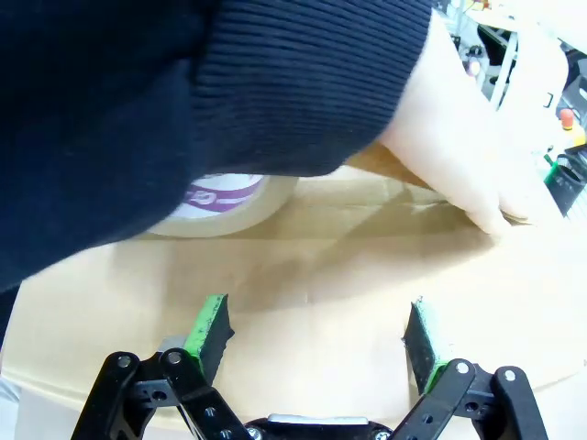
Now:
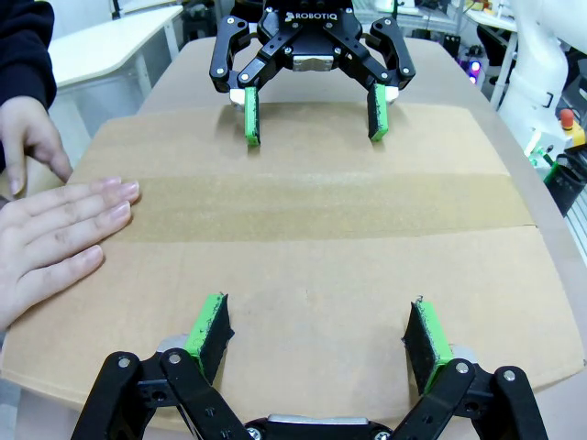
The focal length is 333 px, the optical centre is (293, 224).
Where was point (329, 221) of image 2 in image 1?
[330, 220]
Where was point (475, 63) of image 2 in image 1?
[475, 63]
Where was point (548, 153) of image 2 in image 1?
[548, 153]
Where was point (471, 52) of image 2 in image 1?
[472, 52]
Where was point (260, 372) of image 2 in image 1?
[261, 372]
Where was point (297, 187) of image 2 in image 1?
[298, 186]
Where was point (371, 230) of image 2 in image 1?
[373, 229]
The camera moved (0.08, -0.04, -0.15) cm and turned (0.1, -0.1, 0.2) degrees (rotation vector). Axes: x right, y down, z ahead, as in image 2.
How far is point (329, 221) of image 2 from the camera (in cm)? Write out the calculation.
In image 1: (330, 220)
Lens distortion: small
With the camera's turn undone = (330, 220) rotated by (-0.1, 0.1, -0.2) degrees = (331, 220)
Disparity in x = 331 - 329 = 2 px, too small to triangulate
Depth ≈ 19.2 cm
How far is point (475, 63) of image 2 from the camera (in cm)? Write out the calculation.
In image 1: (475, 63)
Lens distortion: too large to triangulate
Depth ≈ 168.8 cm
